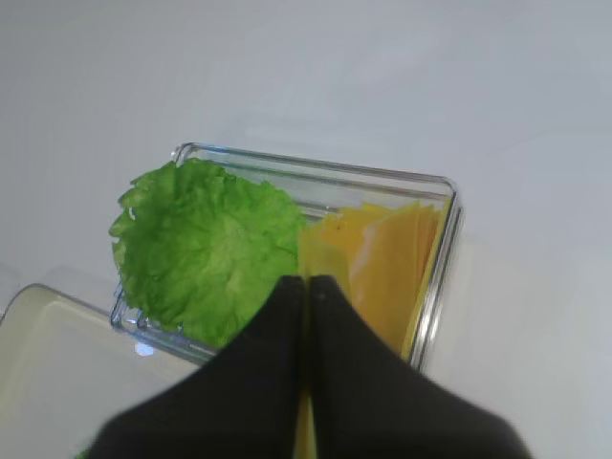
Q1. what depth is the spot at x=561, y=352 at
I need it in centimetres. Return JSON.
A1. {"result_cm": 25.9}

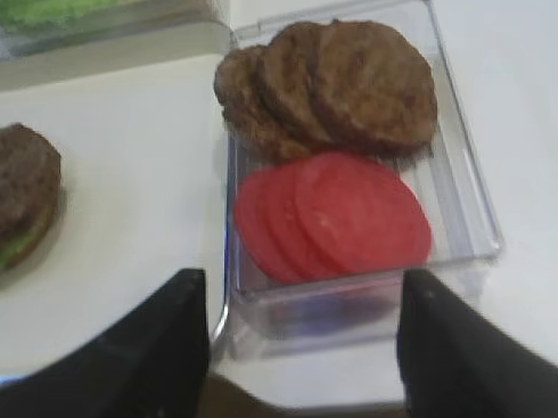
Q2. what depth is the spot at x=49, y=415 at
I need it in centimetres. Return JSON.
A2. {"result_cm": 6.4}

